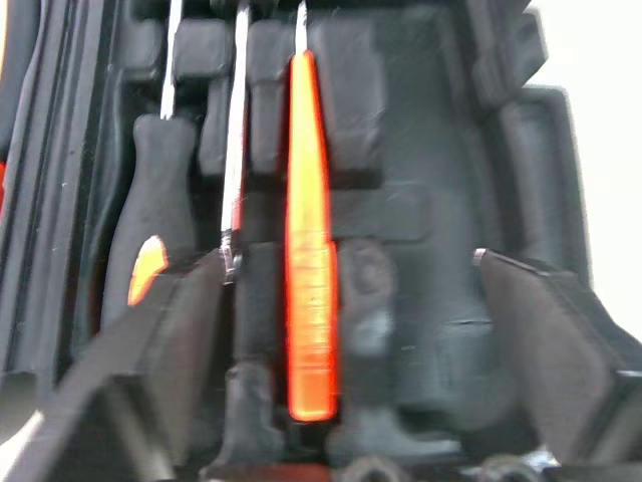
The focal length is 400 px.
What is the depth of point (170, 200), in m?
0.110
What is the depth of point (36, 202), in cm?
10.6
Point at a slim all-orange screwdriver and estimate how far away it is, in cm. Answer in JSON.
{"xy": [309, 261], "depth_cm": 10.4}
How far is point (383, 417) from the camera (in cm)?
9.7
